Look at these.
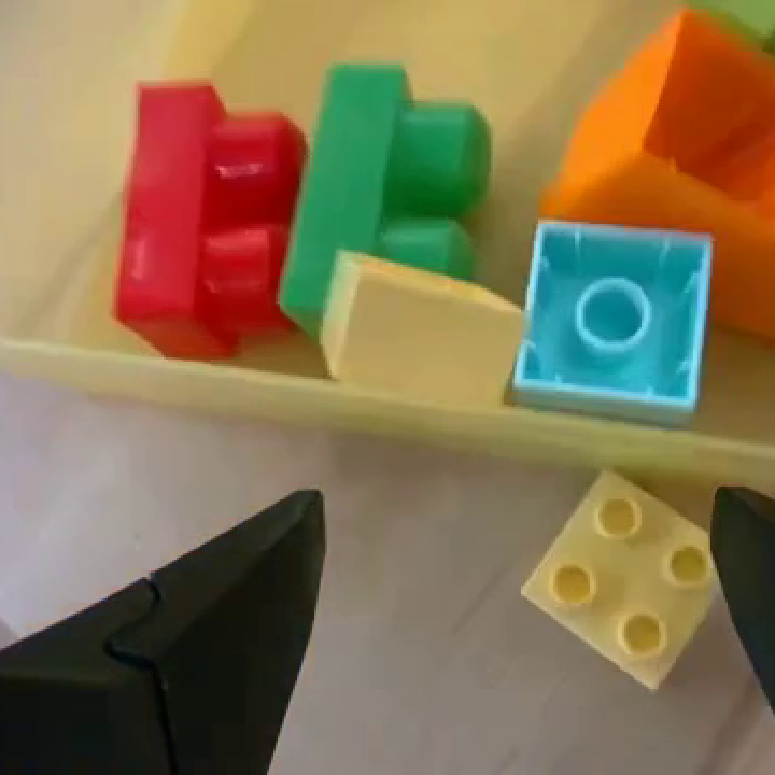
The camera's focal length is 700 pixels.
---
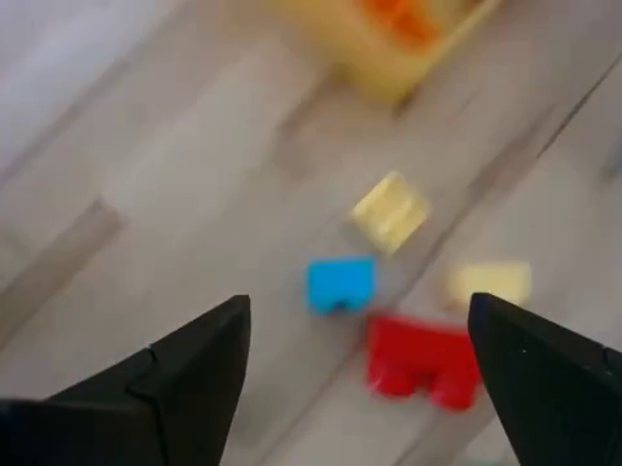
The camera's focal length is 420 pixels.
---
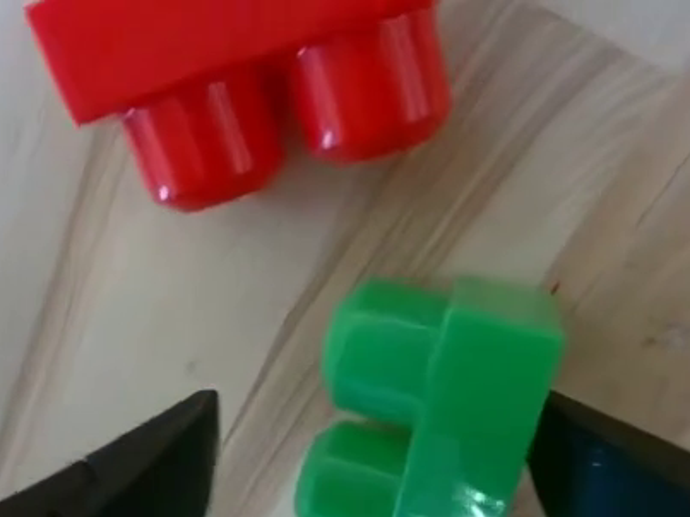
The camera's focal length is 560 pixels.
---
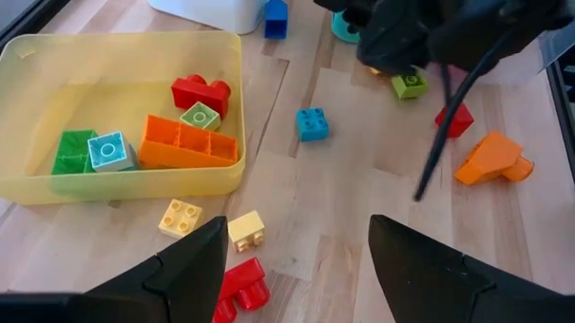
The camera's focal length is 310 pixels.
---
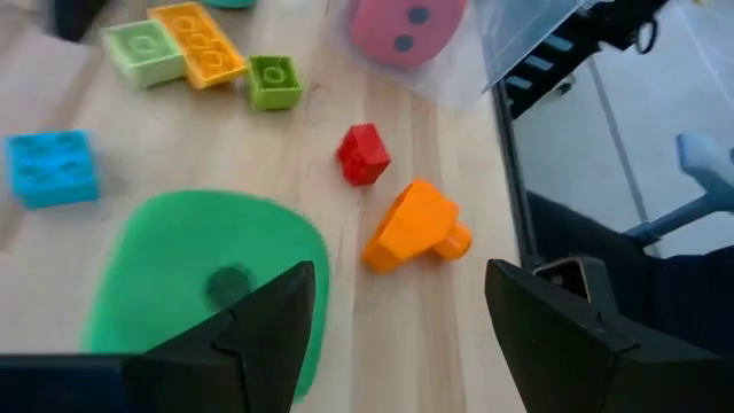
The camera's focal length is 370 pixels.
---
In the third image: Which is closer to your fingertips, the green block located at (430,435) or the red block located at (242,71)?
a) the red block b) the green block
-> b) the green block
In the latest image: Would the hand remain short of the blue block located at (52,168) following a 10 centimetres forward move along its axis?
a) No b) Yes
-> a) No
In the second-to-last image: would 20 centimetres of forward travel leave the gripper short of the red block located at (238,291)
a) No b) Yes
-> a) No
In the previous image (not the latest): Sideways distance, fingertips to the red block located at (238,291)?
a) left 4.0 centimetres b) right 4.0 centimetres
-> a) left 4.0 centimetres
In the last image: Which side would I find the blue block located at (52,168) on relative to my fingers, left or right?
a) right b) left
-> b) left
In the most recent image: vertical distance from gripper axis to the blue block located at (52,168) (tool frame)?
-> up 1.3 centimetres
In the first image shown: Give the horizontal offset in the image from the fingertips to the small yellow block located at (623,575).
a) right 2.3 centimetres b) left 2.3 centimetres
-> a) right 2.3 centimetres
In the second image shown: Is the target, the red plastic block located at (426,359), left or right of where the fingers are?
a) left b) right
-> b) right
